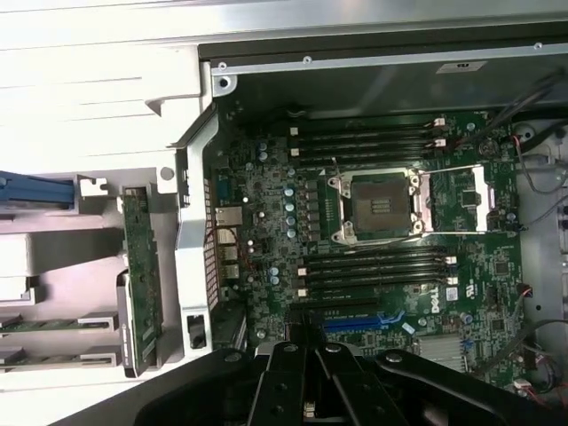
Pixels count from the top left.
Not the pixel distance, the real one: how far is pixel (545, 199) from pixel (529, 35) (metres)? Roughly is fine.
About 0.21 m
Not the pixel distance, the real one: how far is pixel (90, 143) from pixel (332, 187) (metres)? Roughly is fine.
About 0.26 m
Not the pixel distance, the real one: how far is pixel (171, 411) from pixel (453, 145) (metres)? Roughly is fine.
About 0.34 m
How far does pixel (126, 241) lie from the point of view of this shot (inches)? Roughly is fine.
About 11 in
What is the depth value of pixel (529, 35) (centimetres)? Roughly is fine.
About 22 cm
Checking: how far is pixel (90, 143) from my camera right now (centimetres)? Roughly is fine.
About 37 cm
